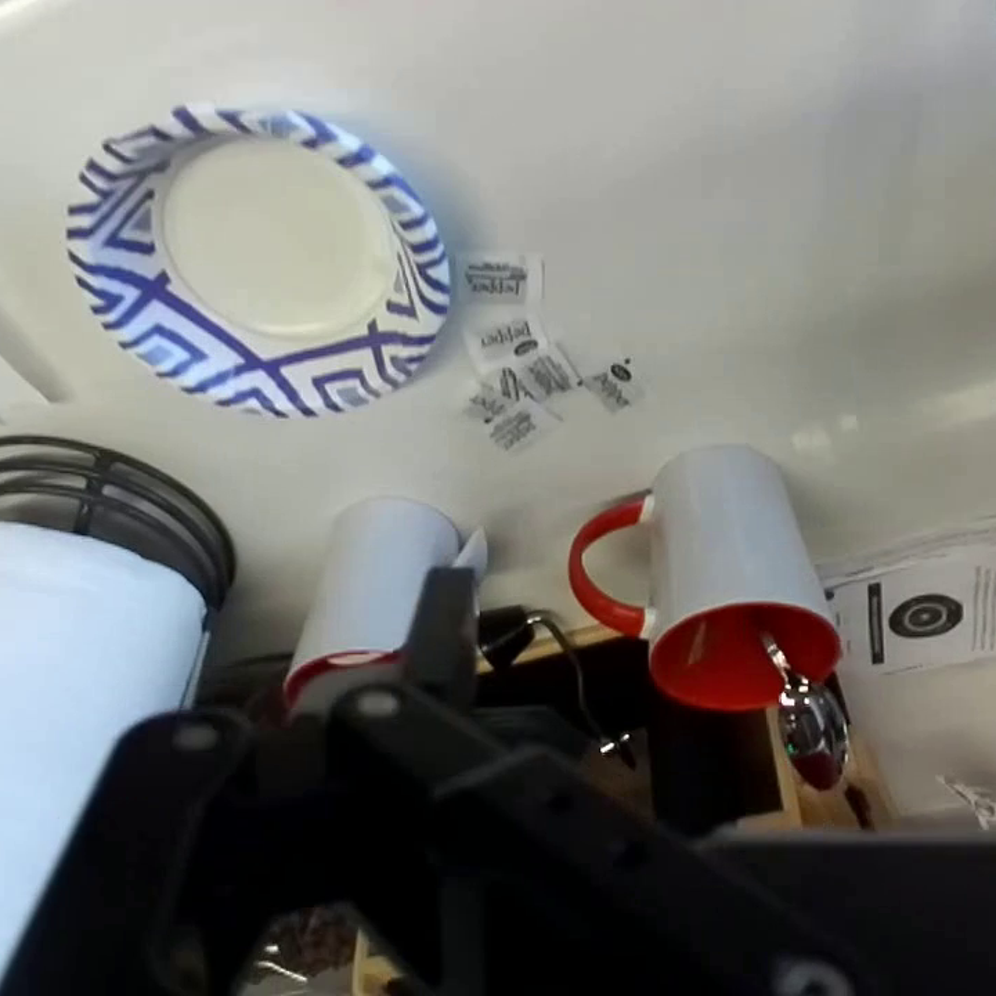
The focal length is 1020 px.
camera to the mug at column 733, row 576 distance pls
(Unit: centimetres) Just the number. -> 46.0
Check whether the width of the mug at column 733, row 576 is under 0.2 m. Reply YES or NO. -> YES
